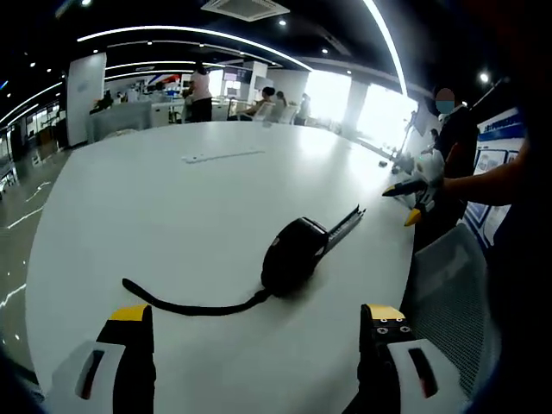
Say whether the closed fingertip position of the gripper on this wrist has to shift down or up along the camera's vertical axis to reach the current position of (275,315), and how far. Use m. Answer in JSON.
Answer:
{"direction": "down", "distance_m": 0.055}

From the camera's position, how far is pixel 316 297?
220mm

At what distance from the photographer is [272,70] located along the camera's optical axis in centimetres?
510.8

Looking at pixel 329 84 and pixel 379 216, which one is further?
pixel 329 84

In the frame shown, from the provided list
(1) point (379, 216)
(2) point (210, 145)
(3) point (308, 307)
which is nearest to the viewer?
(3) point (308, 307)

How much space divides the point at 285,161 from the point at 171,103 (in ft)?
9.084

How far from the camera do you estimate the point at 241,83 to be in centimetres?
297.1

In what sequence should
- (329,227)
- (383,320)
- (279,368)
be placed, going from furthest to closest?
(329,227), (279,368), (383,320)

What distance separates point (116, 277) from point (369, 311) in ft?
0.901

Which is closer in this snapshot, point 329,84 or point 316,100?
point 329,84

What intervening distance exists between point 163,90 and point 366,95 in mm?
5518

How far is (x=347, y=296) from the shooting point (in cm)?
22.7

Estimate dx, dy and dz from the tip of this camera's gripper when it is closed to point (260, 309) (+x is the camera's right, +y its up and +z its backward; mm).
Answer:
(-11, -48, -79)

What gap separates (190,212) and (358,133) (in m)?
5.142

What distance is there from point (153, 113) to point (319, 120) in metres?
4.383

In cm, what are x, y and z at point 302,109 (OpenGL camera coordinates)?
(89.5, 272.2, -392.9)

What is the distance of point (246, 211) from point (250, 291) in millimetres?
163

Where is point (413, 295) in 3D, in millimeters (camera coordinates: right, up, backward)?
(285, -150, -244)

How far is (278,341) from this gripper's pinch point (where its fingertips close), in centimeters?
9.1

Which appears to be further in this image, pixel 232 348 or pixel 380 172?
pixel 380 172

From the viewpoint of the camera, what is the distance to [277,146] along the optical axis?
0.768m

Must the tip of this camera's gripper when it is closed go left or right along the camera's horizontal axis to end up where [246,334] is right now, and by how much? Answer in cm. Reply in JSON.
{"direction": "left", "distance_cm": 2.5}

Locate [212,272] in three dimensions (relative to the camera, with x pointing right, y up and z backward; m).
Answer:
(-0.070, -0.070, -0.223)

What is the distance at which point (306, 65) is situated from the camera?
4.037 metres

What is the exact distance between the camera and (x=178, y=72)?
12.298 ft

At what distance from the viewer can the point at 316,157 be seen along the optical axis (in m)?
0.762

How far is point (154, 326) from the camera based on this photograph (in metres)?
0.145
